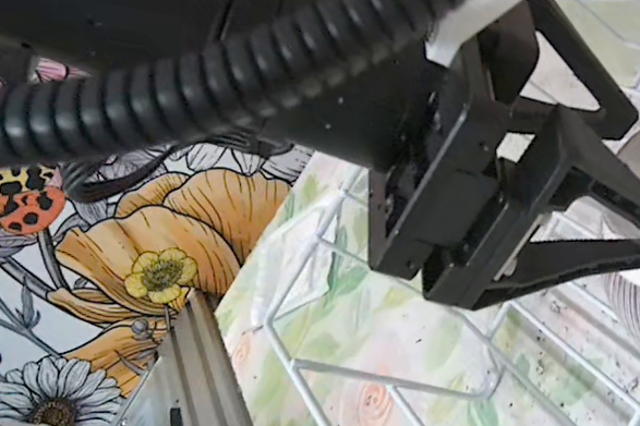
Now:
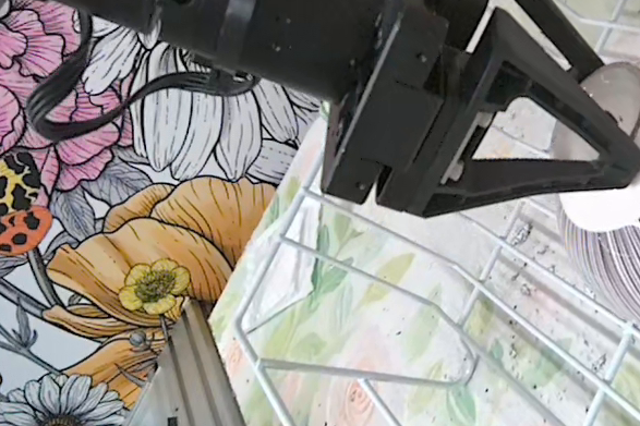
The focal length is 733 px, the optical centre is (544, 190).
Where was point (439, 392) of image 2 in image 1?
[461, 403]
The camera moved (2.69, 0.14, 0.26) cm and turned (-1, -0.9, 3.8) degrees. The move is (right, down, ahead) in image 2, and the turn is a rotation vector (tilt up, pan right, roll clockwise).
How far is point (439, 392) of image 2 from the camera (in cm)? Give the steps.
In image 1: (461, 403)
Lens distortion: small, but non-square pixels can throw off triangulation
Depth: about 42.5 cm
